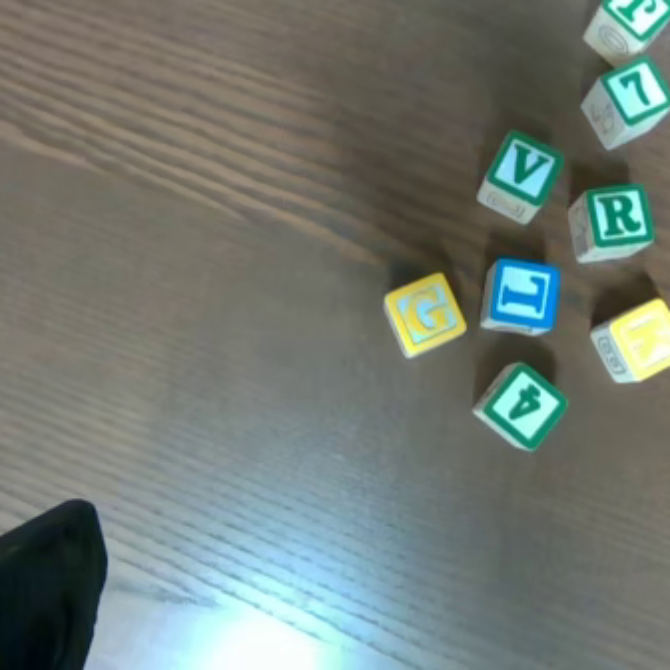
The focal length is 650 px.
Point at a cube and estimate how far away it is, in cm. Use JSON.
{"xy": [521, 407], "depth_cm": 29.5}
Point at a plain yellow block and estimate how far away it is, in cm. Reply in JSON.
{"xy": [647, 330], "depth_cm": 30.3}
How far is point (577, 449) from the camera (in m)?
0.323
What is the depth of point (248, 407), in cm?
31.9
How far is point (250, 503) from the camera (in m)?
0.312
